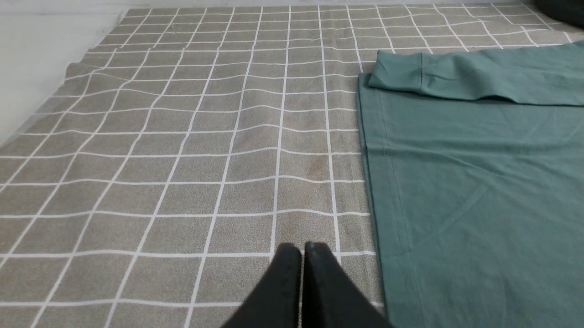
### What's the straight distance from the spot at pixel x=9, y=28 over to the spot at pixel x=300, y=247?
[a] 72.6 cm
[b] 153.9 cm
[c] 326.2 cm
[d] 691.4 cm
[a] 72.6 cm

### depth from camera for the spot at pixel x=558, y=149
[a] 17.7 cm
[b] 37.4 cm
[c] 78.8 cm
[b] 37.4 cm

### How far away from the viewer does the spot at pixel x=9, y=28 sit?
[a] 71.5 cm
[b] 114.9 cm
[a] 71.5 cm

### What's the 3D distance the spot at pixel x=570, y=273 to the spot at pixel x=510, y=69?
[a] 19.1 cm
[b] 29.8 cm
[b] 29.8 cm

